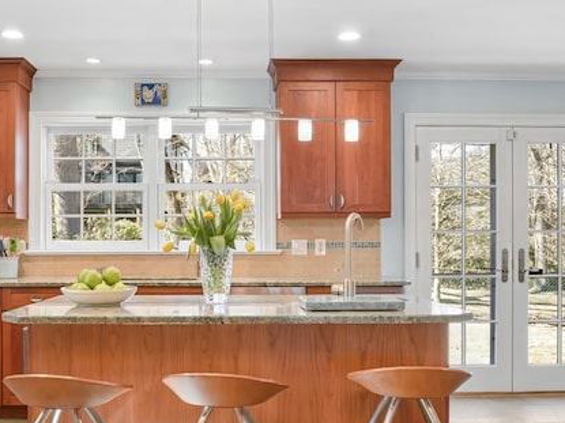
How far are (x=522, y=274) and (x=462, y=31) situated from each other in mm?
2090

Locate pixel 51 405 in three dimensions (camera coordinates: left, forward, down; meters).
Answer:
(0.80, 2.24, 0.67)

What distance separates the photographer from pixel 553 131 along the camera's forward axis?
5.52m

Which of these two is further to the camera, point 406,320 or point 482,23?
point 482,23

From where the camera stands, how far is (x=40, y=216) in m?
5.08

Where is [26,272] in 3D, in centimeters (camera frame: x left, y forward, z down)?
(198, 501, 47)

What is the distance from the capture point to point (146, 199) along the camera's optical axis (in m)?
5.23

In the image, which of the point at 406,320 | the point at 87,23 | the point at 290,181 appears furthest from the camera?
the point at 290,181

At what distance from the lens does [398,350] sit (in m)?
2.80

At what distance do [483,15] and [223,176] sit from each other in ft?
7.34

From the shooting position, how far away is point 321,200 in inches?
194

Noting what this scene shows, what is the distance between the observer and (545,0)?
3.82 metres

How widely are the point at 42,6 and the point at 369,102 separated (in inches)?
94.9

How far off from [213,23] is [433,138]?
216 centimetres

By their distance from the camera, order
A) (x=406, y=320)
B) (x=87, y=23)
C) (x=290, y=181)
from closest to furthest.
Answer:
(x=406, y=320) < (x=87, y=23) < (x=290, y=181)

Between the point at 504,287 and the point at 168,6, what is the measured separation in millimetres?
3405

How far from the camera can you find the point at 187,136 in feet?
17.3

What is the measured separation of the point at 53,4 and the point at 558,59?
11.7 ft

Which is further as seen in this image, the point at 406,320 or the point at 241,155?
the point at 241,155

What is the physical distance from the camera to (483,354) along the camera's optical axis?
17.7 ft

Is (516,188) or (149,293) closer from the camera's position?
(149,293)

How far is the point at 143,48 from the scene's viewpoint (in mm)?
4495

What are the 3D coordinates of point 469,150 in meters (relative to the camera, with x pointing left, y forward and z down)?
(-1.46, 5.42, -0.48)
